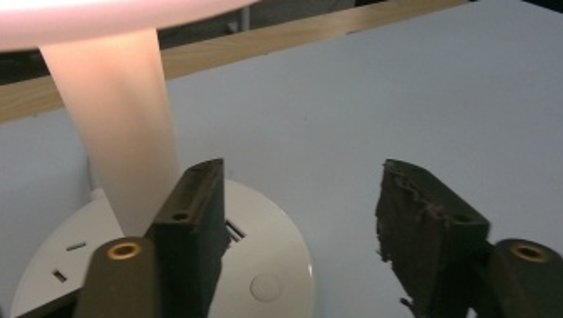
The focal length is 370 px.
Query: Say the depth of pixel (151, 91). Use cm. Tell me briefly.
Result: Measured from the camera, pixel (151, 91) is 7.8 cm away.
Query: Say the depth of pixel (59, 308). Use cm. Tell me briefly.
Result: Measured from the camera, pixel (59, 308) is 6.4 cm away.
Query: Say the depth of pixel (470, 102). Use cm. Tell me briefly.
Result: Measured from the camera, pixel (470, 102) is 30.7 cm away.
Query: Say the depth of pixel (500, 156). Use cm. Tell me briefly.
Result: Measured from the camera, pixel (500, 156) is 25.7 cm away.
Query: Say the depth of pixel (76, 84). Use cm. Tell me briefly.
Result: Measured from the camera, pixel (76, 84) is 7.2 cm away.
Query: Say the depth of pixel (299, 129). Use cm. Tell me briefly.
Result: Measured from the camera, pixel (299, 129) is 26.6 cm away.
